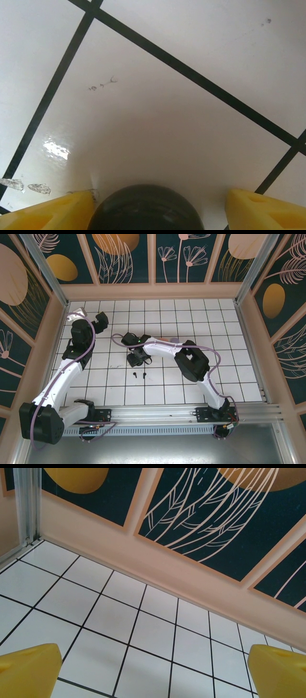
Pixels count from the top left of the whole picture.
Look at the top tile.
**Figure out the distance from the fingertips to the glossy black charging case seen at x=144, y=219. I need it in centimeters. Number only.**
2.0

